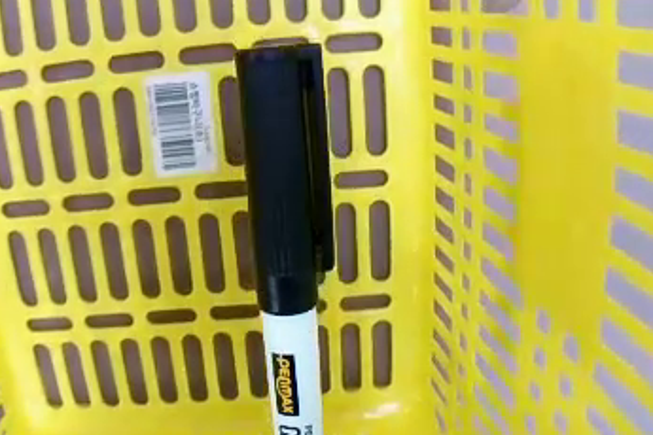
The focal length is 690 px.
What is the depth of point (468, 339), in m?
0.236
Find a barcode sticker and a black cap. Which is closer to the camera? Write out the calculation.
Barcode sticker: at (180, 99), depth ~ 25.5 cm
Black cap: at (282, 89), depth ~ 10.9 cm
Depths: 10.9 < 25.5
Closer to the camera: black cap
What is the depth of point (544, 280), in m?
0.173
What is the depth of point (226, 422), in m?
0.310
